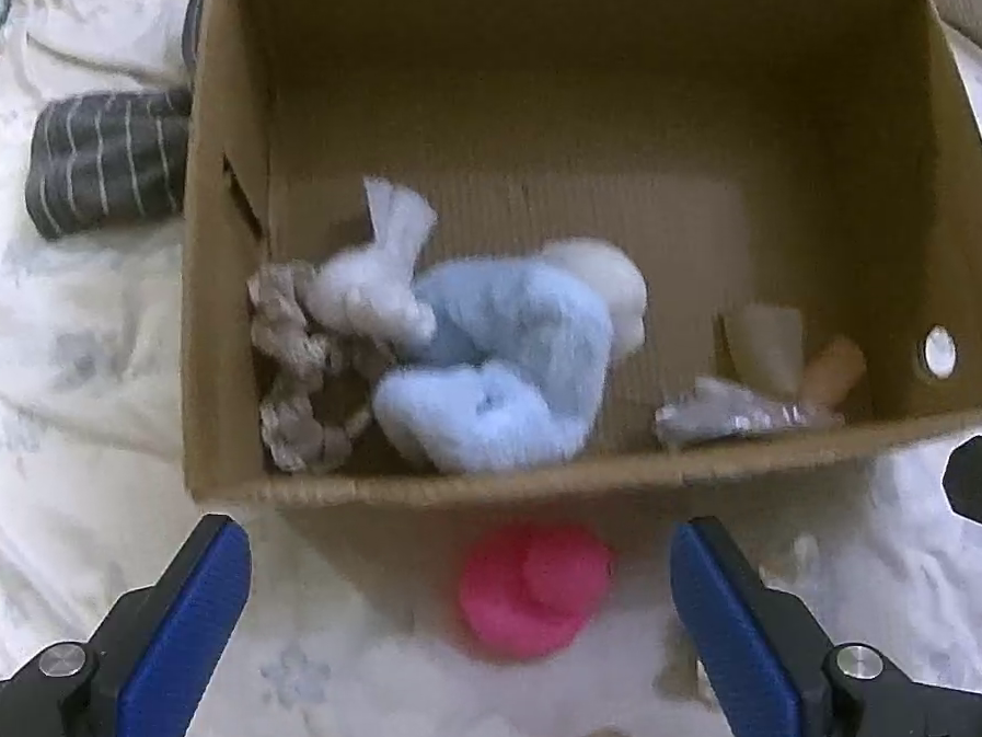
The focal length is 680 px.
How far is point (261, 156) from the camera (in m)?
0.25
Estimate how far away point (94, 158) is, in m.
0.29
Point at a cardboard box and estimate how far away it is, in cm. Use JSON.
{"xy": [731, 107], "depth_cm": 30.1}
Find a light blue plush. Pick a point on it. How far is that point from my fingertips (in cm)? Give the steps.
Where the fingertips would meet: at (458, 517), depth ≈ 13.1 cm
Light blue plush: at (507, 389), depth ≈ 19.9 cm
Ahead = object depth - fingertip depth = 19.9 - 13.1 = 6.8 cm
Right of the fingertips ≈ 1.4 cm
Down from the fingertips ≈ -2.1 cm
Total distance = sqrt(ahead^2 + right^2 + down^2) = sqrt(6.8^2 + 1.4^2 + (-2.1)^2) = 7.3 cm
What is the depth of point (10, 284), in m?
0.27
